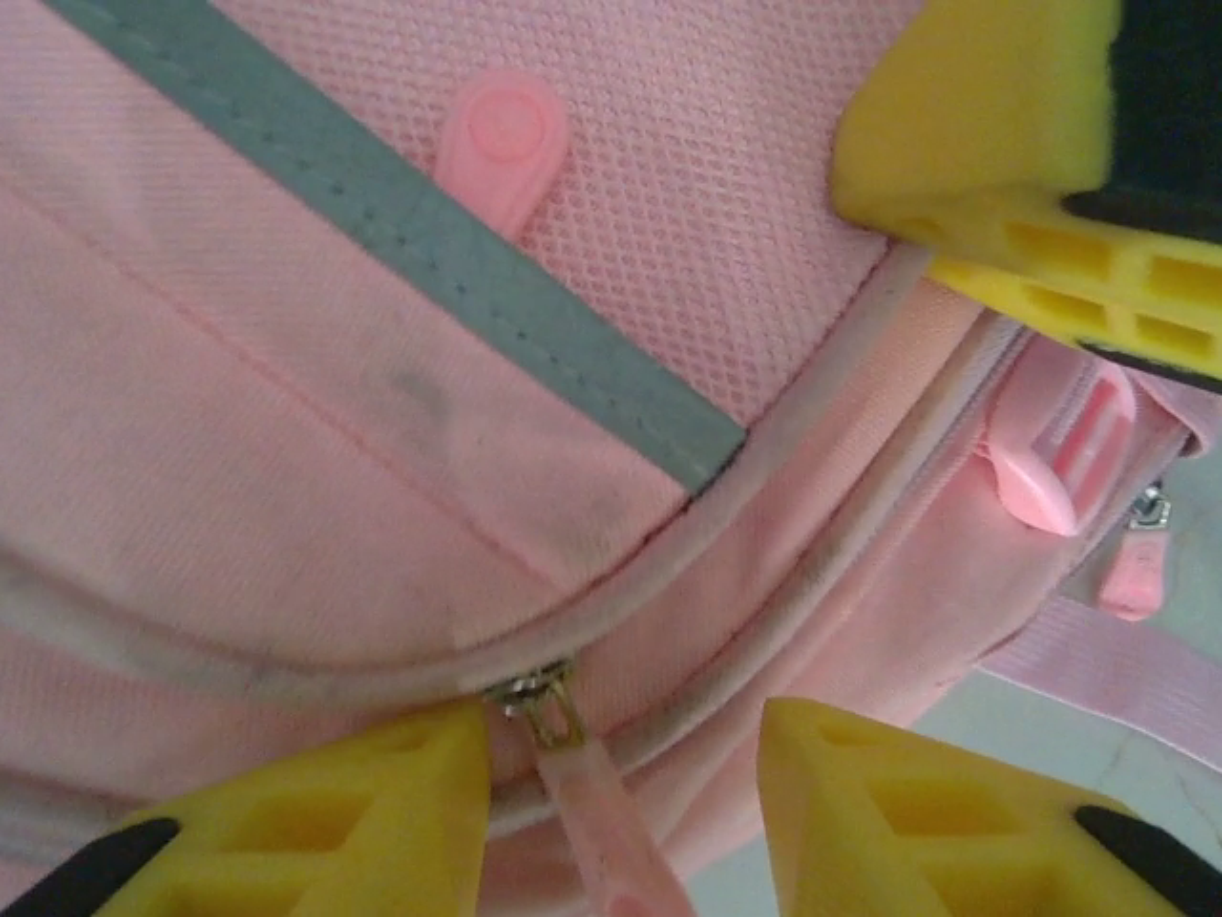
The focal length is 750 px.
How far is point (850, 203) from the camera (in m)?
0.086
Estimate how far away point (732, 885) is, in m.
0.169
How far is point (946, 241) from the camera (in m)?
0.080
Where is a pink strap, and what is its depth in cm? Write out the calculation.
Pixel: (1127, 673)
Endpoints: (1100, 715), (1138, 625)
Size in pixels = sqrt((1138 - 1100)**2 + (715 - 625)**2) = 98 px
Real size ~ 2.5 cm
Depth = focal length * real size / size in pixels = 750 * 2.5 / 98 = 19.1 cm
